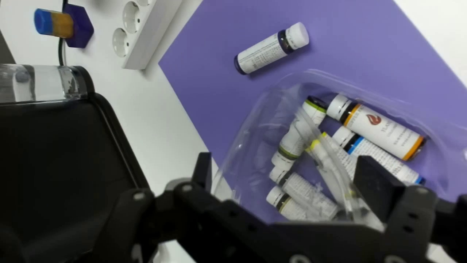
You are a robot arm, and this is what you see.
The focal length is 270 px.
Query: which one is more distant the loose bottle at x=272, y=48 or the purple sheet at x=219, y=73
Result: Depth comparison of the loose bottle at x=272, y=48 and the purple sheet at x=219, y=73: the farther is the purple sheet.
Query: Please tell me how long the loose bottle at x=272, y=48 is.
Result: The span of the loose bottle at x=272, y=48 along its longest direction is 82mm.
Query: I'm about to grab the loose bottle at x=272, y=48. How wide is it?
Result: The span of the loose bottle at x=272, y=48 from edge to edge is 25mm.
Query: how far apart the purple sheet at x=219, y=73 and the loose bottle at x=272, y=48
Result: A string stretched from the purple sheet at x=219, y=73 to the loose bottle at x=272, y=48 would measure 91mm.
